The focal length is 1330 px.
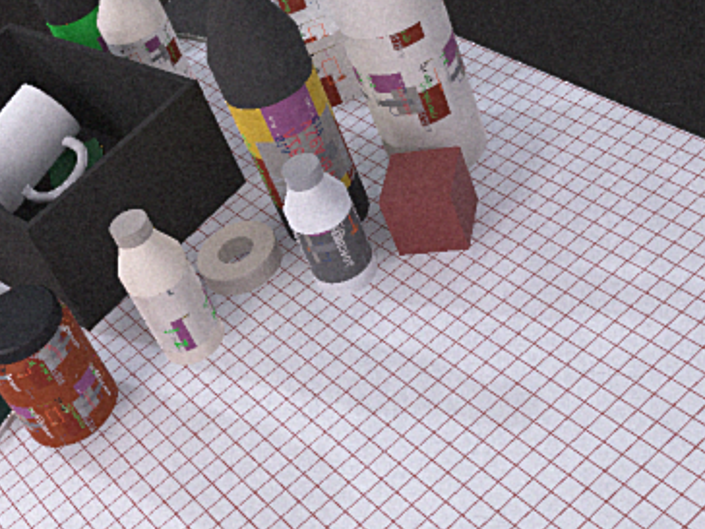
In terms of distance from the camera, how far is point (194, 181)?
1.172 meters

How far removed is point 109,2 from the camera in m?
1.259

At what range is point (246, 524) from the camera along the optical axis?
0.936m

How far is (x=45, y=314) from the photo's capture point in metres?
0.986

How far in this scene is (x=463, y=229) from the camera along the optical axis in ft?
3.449

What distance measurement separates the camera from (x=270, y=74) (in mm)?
1005

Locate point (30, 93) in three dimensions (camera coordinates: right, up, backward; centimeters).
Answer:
(-30.3, 16.0, -123.9)

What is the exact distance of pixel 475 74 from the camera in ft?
4.021

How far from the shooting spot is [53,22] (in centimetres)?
130.3

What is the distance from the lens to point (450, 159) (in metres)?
1.054

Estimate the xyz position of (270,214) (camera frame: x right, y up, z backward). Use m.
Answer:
(-0.073, 0.045, -1.174)

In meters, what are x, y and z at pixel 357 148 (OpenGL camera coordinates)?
(0.004, 0.105, -1.202)
